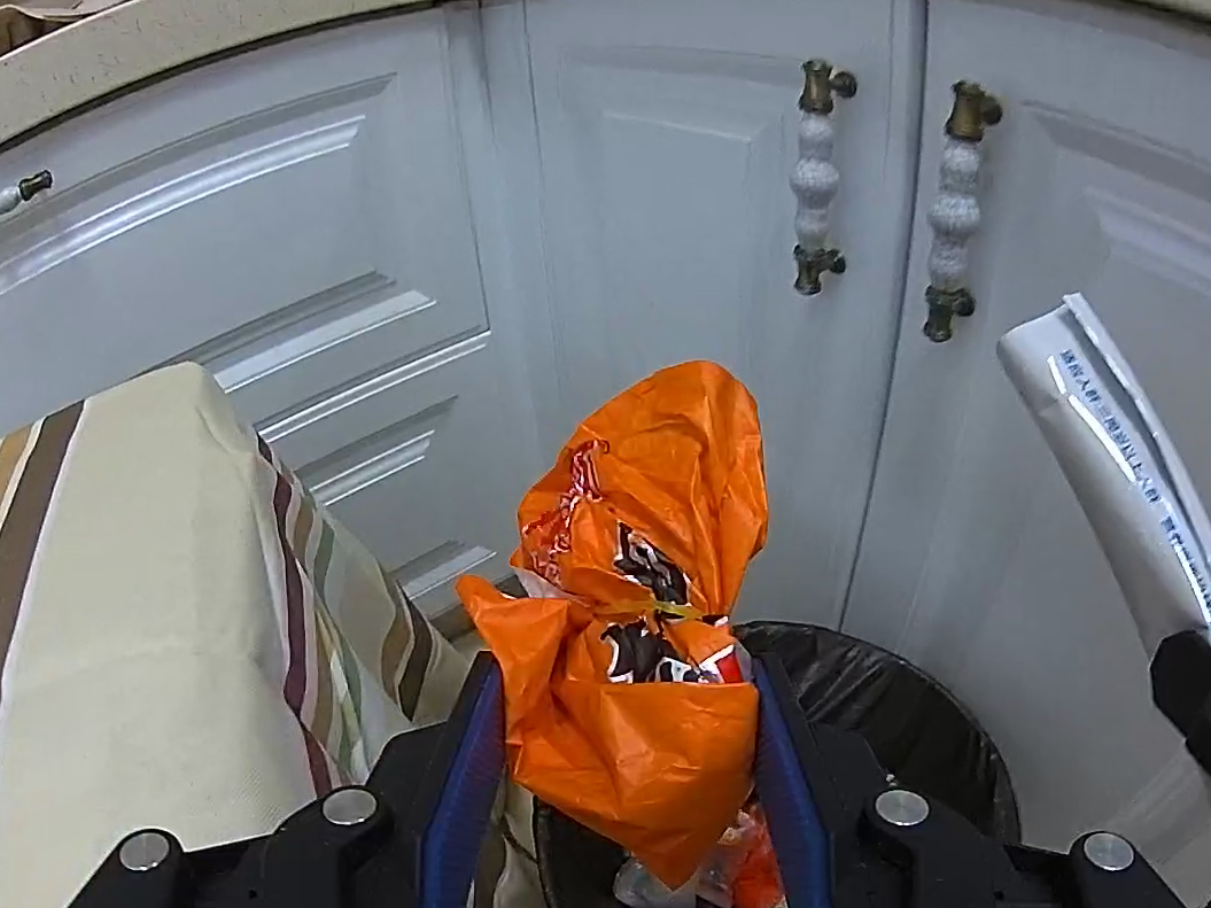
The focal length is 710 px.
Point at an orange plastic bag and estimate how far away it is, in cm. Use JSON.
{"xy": [631, 703], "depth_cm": 10.8}
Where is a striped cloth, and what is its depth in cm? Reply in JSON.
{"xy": [109, 626], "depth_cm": 17.6}
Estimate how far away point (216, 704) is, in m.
0.16
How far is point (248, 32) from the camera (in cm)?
36.9
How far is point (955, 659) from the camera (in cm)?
40.4
